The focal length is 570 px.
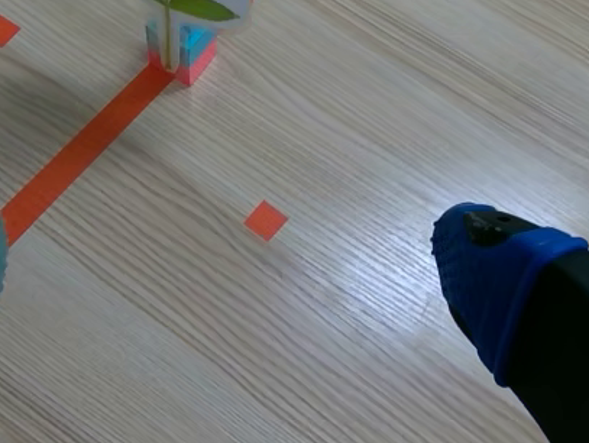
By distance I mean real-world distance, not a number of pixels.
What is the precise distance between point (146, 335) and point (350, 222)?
138mm

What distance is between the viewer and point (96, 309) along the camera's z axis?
311 millimetres

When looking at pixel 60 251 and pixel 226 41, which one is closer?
pixel 60 251

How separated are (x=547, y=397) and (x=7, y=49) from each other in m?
0.379

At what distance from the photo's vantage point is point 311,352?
0.321m

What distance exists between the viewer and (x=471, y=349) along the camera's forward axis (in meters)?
0.335

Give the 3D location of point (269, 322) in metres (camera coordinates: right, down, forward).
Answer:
(-0.014, 0.057, 0.324)

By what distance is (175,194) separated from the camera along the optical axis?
342mm

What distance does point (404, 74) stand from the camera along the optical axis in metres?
0.398

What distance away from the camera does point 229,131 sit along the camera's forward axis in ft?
1.189

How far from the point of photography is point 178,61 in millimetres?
350

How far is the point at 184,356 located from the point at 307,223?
0.107 metres

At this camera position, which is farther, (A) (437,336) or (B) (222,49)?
(B) (222,49)

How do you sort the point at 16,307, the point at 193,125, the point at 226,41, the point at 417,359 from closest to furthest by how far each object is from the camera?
the point at 16,307 < the point at 417,359 < the point at 193,125 < the point at 226,41

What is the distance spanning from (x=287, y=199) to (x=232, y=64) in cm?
10.4

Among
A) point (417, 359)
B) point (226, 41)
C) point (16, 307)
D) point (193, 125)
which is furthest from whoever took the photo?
point (226, 41)

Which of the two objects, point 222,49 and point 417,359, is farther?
point 222,49

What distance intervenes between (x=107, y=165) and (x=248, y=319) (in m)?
0.127

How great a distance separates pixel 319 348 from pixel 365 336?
0.028 m

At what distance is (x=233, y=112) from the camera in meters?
0.368

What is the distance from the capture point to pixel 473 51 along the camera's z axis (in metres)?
0.414

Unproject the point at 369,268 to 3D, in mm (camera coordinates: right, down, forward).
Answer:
(45, 28, 344)

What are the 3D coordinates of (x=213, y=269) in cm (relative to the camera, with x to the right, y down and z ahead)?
(-4.7, 2.8, 32.9)
